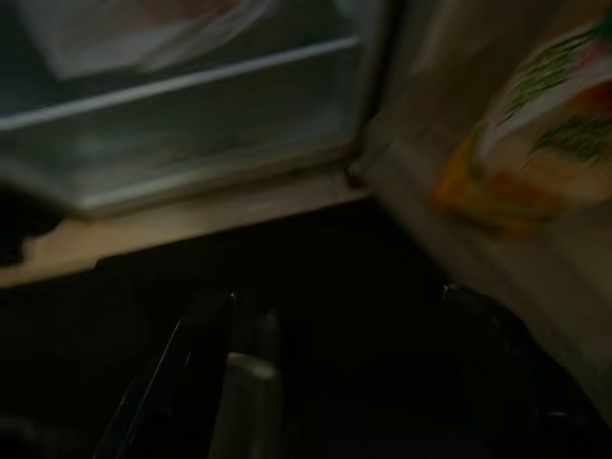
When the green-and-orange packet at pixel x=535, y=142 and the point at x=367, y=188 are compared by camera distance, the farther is the point at x=367, y=188.
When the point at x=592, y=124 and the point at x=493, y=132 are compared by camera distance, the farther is the point at x=493, y=132.
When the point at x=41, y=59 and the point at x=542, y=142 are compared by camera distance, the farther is the point at x=41, y=59.
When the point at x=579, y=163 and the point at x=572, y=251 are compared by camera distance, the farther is the point at x=572, y=251.
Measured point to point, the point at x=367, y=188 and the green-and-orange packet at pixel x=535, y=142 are four hundred eighty-nine millimetres apart.
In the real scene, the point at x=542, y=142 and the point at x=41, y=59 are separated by four hundred eighty millimetres, point to point.
